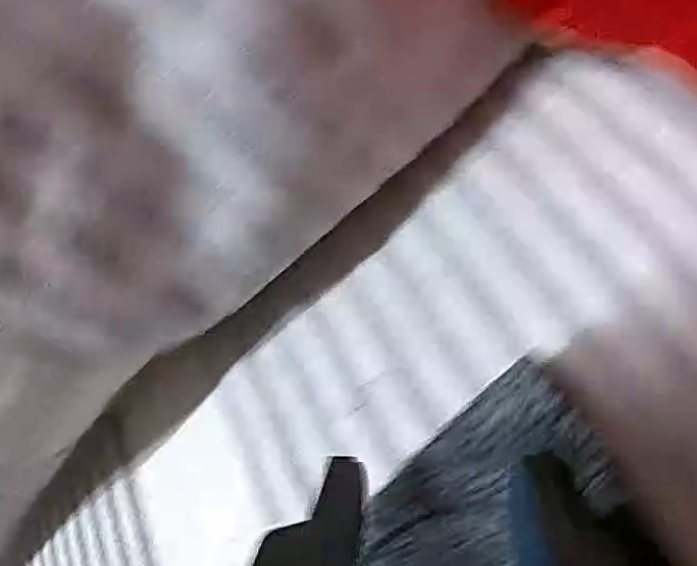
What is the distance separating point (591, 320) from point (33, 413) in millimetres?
151

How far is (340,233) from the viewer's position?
0.190 m

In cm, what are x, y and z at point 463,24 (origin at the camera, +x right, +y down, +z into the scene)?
(2.7, -6.5, 15.0)

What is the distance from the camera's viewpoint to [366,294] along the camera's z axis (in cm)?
17.8

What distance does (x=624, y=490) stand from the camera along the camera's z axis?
117 mm

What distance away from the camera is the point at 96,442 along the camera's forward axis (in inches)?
9.71

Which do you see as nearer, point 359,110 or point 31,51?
point 31,51

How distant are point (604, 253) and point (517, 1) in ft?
0.224

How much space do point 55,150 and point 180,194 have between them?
3.1 centimetres

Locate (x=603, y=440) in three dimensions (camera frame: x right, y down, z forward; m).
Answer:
(0.053, 0.033, 0.124)

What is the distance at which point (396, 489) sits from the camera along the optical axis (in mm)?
149

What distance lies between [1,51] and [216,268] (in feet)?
0.252

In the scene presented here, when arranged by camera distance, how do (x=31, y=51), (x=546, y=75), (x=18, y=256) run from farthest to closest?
(x=546, y=75) → (x=18, y=256) → (x=31, y=51)

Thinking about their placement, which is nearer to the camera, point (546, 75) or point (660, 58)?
point (660, 58)

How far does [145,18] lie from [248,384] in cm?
11.7

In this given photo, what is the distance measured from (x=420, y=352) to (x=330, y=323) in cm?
3.3

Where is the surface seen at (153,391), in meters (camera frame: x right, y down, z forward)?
(-0.073, 0.039, 0.229)

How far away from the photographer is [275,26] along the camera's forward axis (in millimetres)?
125

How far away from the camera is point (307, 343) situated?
18.5 cm

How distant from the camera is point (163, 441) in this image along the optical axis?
0.710 feet

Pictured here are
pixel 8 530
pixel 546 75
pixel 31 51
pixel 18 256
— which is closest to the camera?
pixel 31 51

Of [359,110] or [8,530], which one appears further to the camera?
[8,530]

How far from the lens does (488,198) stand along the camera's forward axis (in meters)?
0.164
